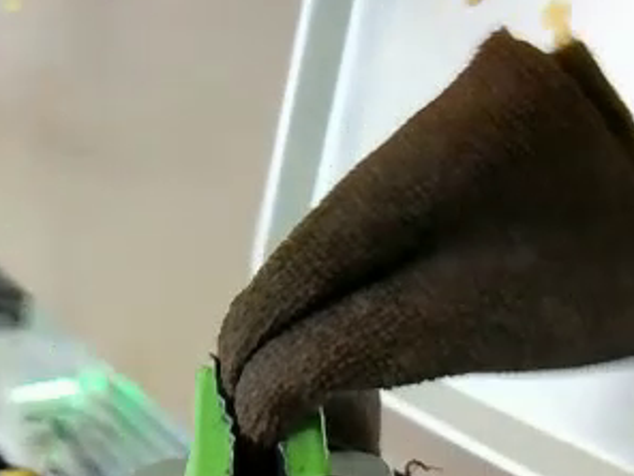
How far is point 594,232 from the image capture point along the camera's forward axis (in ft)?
0.39

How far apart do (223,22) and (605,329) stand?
0.47 m

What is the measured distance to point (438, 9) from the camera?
1.320ft

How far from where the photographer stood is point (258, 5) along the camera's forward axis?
51.7 centimetres

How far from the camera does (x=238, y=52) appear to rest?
0.53 meters

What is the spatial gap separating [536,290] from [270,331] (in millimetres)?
43

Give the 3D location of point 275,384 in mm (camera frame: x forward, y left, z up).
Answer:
(121, 6, -23)

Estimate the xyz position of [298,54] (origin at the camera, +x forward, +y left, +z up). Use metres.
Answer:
(0.442, 0.010, 0.105)

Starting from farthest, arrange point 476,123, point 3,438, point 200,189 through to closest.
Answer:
point 3,438 > point 200,189 > point 476,123

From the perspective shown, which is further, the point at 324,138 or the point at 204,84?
the point at 204,84

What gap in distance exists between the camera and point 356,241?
12.1cm

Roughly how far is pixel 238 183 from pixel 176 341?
13.7 cm

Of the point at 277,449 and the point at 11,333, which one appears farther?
the point at 11,333

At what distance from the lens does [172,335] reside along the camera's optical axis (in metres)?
0.58

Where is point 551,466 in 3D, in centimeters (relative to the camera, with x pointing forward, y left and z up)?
(33.1, -10.6, -10.2)

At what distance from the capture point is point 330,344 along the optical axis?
119mm

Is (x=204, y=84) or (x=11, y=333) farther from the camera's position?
(x=11, y=333)

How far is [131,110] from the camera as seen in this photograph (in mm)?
635

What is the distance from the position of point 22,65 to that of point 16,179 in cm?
13.0

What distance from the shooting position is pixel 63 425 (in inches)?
37.37

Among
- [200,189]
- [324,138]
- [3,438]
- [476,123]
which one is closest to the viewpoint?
[476,123]

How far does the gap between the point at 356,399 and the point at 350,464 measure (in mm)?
14

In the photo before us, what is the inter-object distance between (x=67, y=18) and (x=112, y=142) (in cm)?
17.8
